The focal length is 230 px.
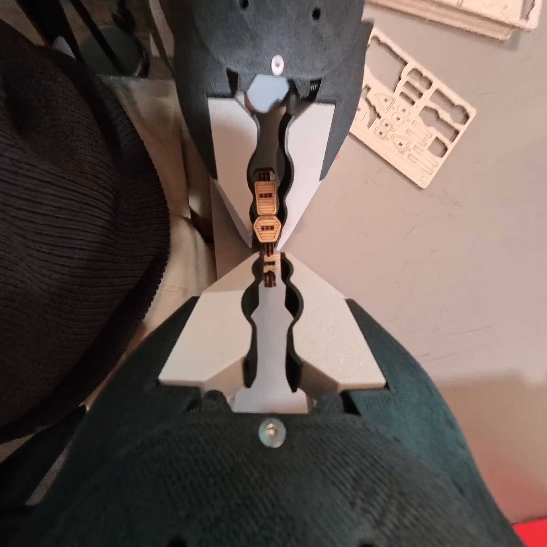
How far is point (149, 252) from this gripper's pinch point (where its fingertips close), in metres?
0.133

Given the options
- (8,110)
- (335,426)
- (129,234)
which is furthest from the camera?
(129,234)

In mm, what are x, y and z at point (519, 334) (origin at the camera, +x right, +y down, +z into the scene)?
(238, 59, 222)

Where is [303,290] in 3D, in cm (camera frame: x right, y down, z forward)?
(1.3, 0.7, 9.9)

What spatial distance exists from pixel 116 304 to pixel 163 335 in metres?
0.150

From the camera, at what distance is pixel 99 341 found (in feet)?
0.682

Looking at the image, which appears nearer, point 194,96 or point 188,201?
point 194,96

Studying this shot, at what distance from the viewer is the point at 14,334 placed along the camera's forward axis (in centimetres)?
14.9

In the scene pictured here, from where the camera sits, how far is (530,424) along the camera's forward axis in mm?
222

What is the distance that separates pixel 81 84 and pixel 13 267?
0.639 feet

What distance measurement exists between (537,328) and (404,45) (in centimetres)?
29.8

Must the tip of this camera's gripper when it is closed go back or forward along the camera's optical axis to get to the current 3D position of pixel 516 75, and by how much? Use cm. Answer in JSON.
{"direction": "forward", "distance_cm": 7.1}

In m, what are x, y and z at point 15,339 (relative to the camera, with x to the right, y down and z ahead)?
(-0.169, 0.043, 0.151)

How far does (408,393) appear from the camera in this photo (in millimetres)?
61

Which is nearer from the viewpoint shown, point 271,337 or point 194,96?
point 194,96

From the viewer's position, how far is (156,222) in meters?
0.229

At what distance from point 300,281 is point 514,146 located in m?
0.281

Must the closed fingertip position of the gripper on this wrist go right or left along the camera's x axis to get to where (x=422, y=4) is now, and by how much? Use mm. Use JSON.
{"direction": "right", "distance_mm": 135}

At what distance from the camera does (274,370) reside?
0.200 meters

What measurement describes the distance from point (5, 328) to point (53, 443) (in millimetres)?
211

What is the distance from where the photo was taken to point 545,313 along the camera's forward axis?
0.225 m

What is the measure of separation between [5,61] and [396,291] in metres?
0.337

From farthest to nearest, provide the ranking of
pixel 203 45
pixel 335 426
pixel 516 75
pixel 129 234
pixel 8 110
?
pixel 516 75 → pixel 129 234 → pixel 8 110 → pixel 203 45 → pixel 335 426

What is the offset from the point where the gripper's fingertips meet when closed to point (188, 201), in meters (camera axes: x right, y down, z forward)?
(-0.104, -0.074, 0.128)

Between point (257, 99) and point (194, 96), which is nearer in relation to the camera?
point (194, 96)

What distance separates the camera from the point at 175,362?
68 mm

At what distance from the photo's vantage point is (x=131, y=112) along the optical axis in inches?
10.36
